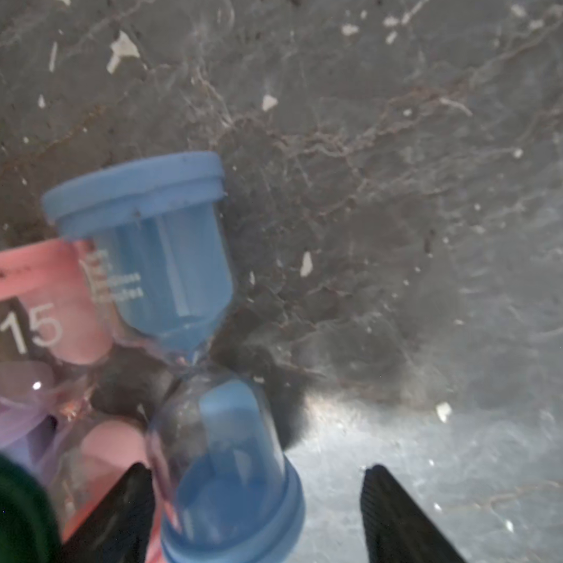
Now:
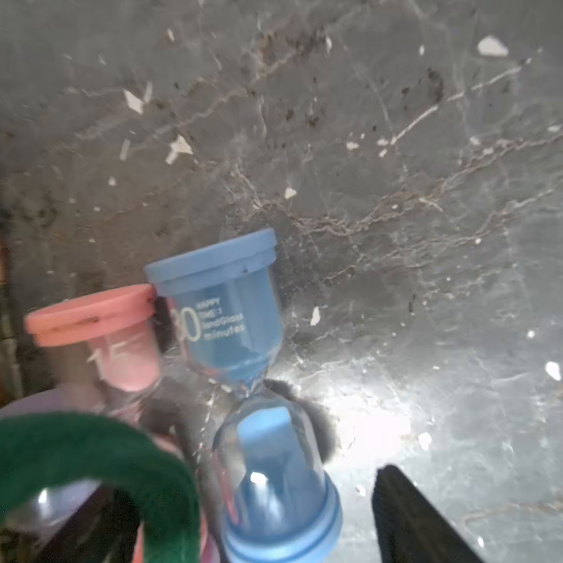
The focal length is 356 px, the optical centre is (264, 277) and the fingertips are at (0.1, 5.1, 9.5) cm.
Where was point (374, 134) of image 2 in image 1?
[379, 10]
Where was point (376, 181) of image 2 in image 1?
[382, 78]
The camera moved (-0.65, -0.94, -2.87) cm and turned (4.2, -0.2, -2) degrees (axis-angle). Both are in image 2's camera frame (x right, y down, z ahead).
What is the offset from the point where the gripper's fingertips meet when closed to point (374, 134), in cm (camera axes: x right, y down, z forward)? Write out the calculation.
Match in image 1: (379, 10)
Lens distortion: small
Without the rotation = (379, 10) rotated by (-4.2, 0.2, 2) degrees = (383, 52)
Parallax in y = 52 - 134 = -82 px
Pixels from centre = 52 - 277 = -225 px
Depth = (focal length × move down - pixels from centre × move ahead) / parallax = (356 × (-0.94) - (-225) × (-2.87)) / (-82) = (-334.64 - 645.75) / (-82) = -980.39 / (-82) = 12.0 cm
Right of the camera ≈ 3.7 cm
Down from the camera ≈ -4.5 cm
From the fingertips = (right, down, depth) - fingertips = (3.7, -4.5, 12.0) - (0.1, 5.1, 9.5) = (3.6, -9.6, 2.5) cm
If I closed now, would that point be between the fingertips? no
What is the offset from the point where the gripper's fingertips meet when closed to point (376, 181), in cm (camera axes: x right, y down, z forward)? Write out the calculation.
Match in image 1: (382, 78)
Lens distortion: small
Without the rotation = (382, 78) rotated by (-4.2, 0.2, 2) degrees = (385, 115)
Parallax in y = 115 - 181 = -66 px
Pixels from centre = 115 - 277 = -162 px
Depth = (focal length × move down - pixels from centre × move ahead) / parallax = (356 × (-0.94) - (-162) × (-2.87)) / (-66) = (-334.64 - 464.94) / (-66) = -799.58 / (-66) = 12.1 cm
Right of the camera ≈ 3.8 cm
Down from the camera ≈ -3.0 cm
From the fingertips = (right, down, depth) - fingertips = (3.8, -3.0, 12.1) - (0.1, 5.1, 9.5) = (3.7, -8.1, 2.6) cm
If I closed now, would that point be between the fingertips? no
